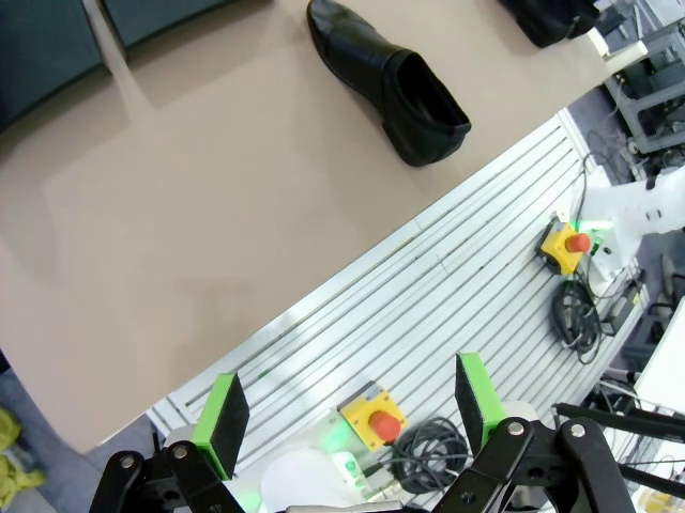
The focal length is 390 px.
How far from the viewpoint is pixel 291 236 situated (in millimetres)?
442

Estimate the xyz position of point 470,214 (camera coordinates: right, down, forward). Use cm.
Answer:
(22.9, -8.9, 67.7)

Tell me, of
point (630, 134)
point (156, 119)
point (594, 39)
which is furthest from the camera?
point (630, 134)

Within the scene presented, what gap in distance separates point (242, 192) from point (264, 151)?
0.057m

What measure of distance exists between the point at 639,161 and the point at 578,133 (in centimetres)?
191.3

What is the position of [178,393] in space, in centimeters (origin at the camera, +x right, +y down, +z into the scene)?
(-24.8, 19.5, 52.2)

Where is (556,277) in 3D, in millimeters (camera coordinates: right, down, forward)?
(447, 30, 739)

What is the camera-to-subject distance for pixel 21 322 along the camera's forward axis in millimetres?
338

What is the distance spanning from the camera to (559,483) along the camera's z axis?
84 mm

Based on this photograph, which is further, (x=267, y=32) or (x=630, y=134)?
(x=630, y=134)

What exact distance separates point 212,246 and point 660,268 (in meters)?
2.842

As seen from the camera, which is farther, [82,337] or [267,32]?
[267,32]

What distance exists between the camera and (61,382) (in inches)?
13.83

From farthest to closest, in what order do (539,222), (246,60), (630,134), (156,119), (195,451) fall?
(630,134), (539,222), (246,60), (156,119), (195,451)

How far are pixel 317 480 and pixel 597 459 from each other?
0.486 metres

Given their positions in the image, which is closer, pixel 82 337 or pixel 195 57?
pixel 82 337

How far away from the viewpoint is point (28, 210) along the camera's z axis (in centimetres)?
34.5

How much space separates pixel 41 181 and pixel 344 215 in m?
0.375

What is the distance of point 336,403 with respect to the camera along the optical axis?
1.945ft

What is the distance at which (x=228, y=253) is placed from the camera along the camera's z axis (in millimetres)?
420

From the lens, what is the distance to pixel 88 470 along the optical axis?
110.6cm

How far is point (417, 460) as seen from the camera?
0.597 metres

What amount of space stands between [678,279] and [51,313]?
3.284m
